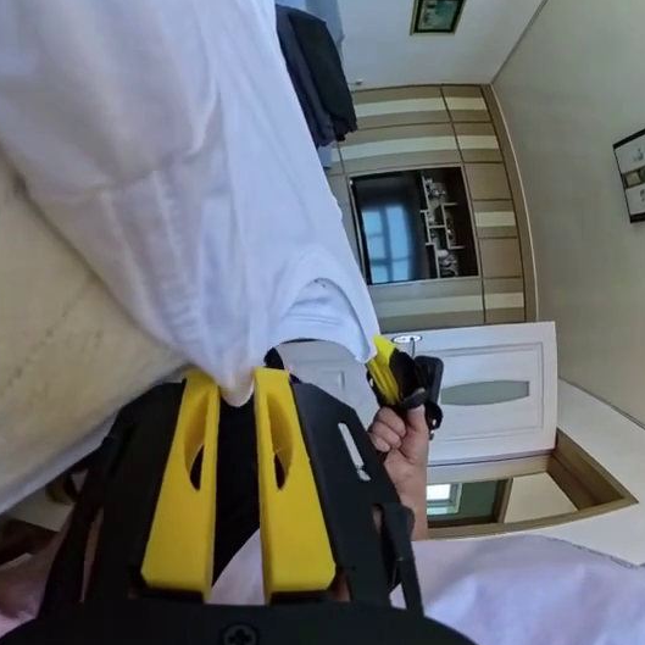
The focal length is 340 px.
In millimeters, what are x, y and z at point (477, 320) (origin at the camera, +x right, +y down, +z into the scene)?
(1799, -72, 3888)

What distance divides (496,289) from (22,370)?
4.40 m

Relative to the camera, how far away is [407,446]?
1.322 feet

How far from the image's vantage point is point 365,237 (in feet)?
13.12

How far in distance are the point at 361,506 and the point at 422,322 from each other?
405.6 centimetres

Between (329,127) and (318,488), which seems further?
(329,127)

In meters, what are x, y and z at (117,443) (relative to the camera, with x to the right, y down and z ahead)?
(-0.052, 0.031, 0.074)

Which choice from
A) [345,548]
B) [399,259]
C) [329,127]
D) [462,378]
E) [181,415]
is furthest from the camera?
[399,259]

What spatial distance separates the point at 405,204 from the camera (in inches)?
154.58

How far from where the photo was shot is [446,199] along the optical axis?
4.11 meters

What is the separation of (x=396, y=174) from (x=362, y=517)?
169.03 inches

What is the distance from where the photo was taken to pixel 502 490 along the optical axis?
3.05 metres

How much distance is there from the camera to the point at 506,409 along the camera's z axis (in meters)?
2.24

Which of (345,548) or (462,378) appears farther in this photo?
(462,378)

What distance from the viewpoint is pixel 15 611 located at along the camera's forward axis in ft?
0.47

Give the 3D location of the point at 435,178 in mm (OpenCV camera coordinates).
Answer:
(1432, -1733, 4018)

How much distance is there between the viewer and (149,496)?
0.06m

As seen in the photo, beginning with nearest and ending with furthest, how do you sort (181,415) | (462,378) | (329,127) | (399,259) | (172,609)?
(172,609) → (181,415) → (329,127) → (462,378) → (399,259)

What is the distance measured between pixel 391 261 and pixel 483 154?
68.80 inches

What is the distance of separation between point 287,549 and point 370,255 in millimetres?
4080

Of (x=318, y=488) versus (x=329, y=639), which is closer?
(x=329, y=639)

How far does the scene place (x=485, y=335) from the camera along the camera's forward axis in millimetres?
2276
